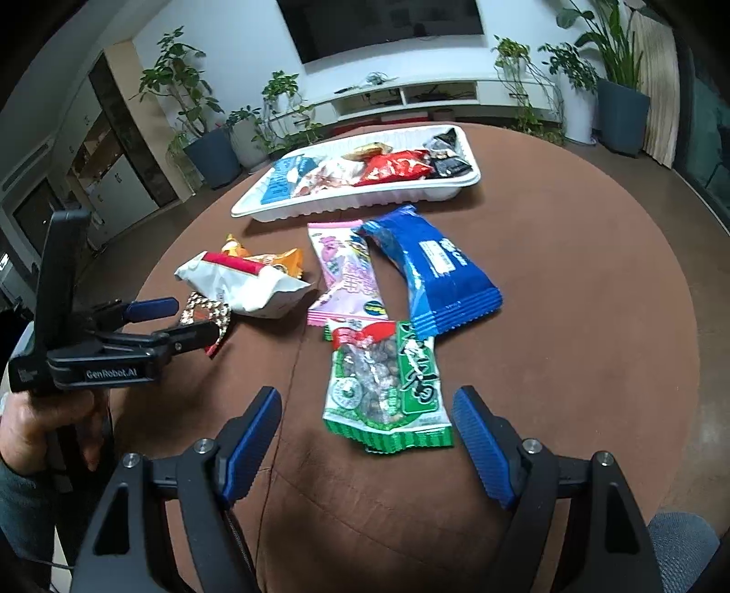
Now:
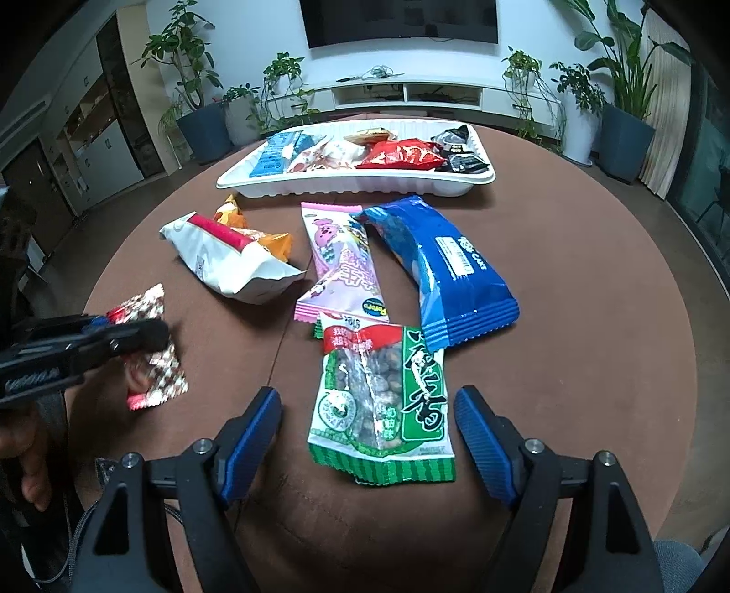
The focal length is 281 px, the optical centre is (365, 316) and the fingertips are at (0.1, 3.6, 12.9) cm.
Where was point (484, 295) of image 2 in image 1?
[466, 288]
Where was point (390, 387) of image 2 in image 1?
[390, 372]
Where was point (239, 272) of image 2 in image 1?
[261, 290]
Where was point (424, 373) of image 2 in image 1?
[416, 356]
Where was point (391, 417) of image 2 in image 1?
[393, 396]
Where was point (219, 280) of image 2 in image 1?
[242, 302]
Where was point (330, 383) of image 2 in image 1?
[339, 373]
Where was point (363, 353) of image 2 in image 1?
[367, 347]
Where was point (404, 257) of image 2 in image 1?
[398, 262]
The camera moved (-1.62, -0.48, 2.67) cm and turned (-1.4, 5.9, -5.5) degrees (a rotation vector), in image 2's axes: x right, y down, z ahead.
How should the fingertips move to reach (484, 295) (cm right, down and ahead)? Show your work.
Same point in image 1: (466, 288)
Lens distortion: small
With the camera's turn undone = (466, 288) rotated by (1.4, -5.9, 5.5) degrees = (437, 290)
Shift in x = 437 - 484 = -47 px
Pixels from centre = 437 - 365 = 72 px
Depth = (focal length * move right - pixels from centre * move ahead) / shift = (281 * (-1.62) - 72 * 2.67) / (-47) = (-455.22 - 192.24) / (-47) = -647.46 / (-47) = 13.8 cm
Right of the camera ~ 6.3 cm
Down from the camera ~ -1.1 cm
Offset = (right, down, depth) - fingertips = (6.3, -1.1, 13.8) - (0.1, 3.6, 12.9) = (6.2, -4.7, 0.9) cm
Between the fingers? no
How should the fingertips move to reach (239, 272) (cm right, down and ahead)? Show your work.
Same point in image 1: (261, 290)
Lens distortion: too large to triangulate
Depth ~ 14.3 cm
Right of the camera ~ -6.9 cm
Down from the camera ~ -2.5 cm
Offset = (right, down, depth) - fingertips = (-6.9, -2.5, 14.3) - (0.1, 3.6, 12.9) = (-7.0, -6.1, 1.4) cm
Between the fingers? no
